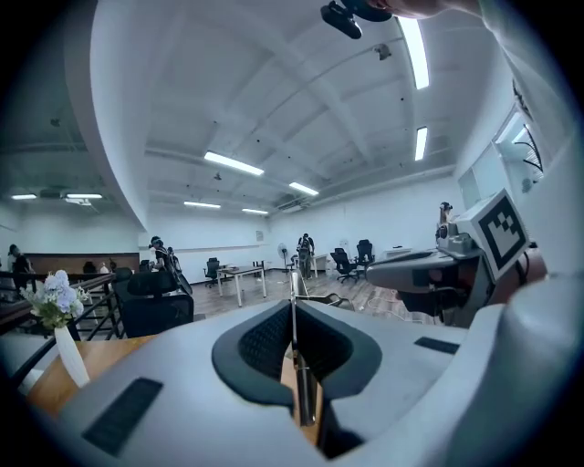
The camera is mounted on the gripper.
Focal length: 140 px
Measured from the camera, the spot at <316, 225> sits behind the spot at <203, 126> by 3.6 m.
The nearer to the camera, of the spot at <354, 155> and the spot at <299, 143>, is the spot at <299, 143>.
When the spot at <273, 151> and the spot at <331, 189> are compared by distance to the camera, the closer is the spot at <273, 151>.
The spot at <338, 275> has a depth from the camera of 4.5 m.
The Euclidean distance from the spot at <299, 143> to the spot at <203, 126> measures 2.2 m.
